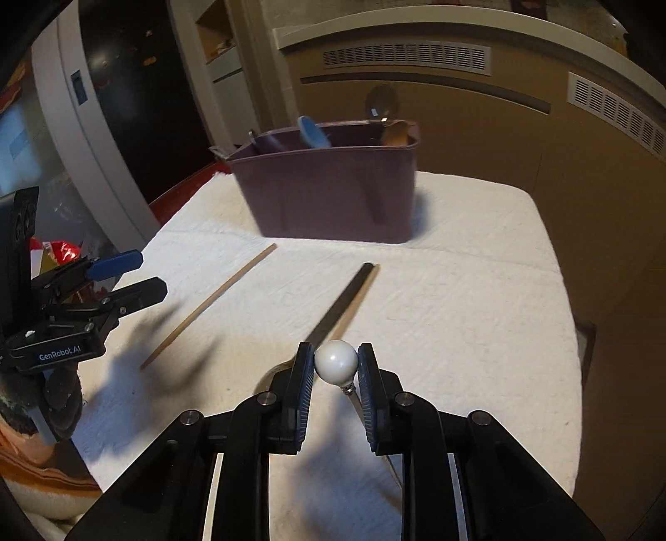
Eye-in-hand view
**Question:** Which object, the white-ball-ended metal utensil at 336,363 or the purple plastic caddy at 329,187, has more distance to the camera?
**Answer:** The purple plastic caddy

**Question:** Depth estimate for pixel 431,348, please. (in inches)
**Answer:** 7 in

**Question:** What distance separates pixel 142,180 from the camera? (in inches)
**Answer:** 66 in

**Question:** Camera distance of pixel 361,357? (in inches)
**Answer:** 4 in

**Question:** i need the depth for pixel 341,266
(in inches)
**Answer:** 10 in

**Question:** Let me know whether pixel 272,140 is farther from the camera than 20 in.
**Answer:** No

